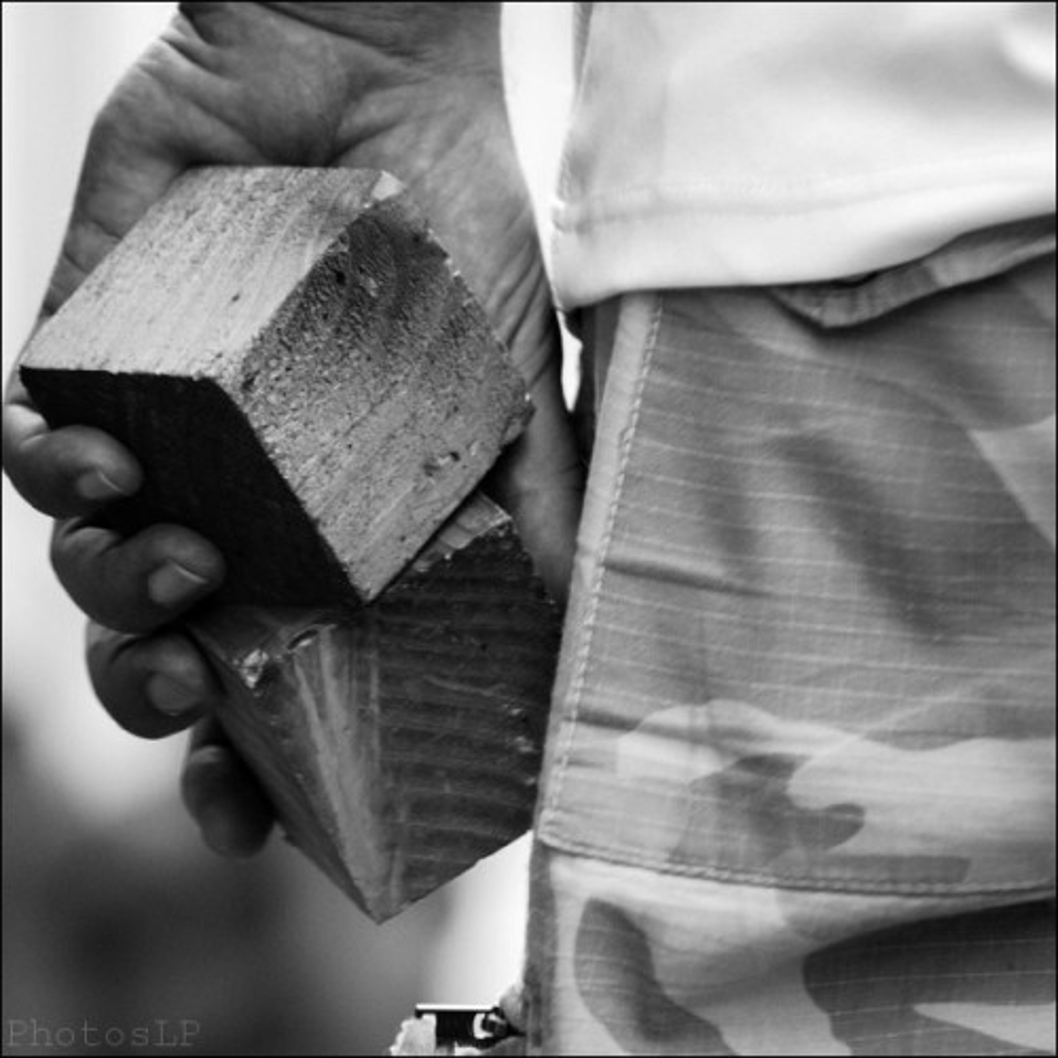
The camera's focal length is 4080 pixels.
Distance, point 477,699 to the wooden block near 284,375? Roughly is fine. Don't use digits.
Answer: Eight centimetres
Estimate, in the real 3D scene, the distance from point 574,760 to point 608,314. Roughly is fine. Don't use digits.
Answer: Eight centimetres
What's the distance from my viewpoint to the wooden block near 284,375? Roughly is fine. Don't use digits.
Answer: Seventy-eight centimetres
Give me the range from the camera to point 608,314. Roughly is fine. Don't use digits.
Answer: Seventy-five centimetres
